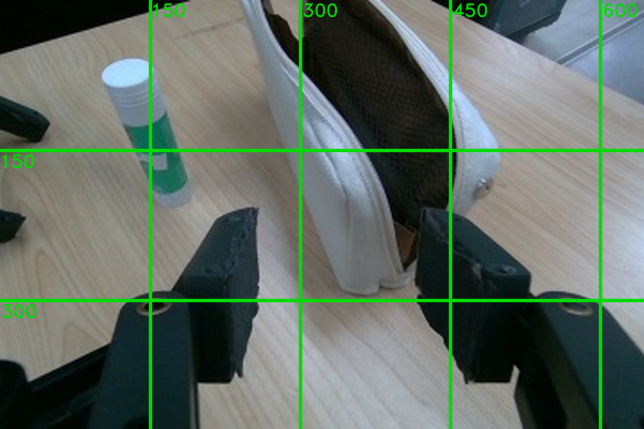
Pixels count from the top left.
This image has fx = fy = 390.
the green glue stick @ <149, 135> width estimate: 0.9 inches
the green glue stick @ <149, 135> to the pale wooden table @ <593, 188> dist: 11.9 inches
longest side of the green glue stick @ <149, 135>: 3.8 inches
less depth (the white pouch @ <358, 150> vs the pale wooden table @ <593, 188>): The white pouch
